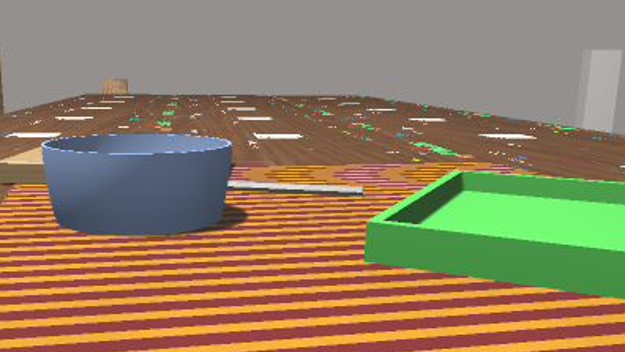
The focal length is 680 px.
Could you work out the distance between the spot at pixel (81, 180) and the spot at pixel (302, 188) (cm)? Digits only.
13.0
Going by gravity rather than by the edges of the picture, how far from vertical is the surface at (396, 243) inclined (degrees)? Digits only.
0
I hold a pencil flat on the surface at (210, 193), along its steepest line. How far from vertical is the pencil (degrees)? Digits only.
9
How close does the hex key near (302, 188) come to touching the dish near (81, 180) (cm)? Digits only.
1.4
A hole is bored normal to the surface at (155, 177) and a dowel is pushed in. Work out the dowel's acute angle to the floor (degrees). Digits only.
5
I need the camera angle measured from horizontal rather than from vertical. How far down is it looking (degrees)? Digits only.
9
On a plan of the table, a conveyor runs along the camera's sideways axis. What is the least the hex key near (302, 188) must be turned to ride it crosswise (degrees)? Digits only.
84
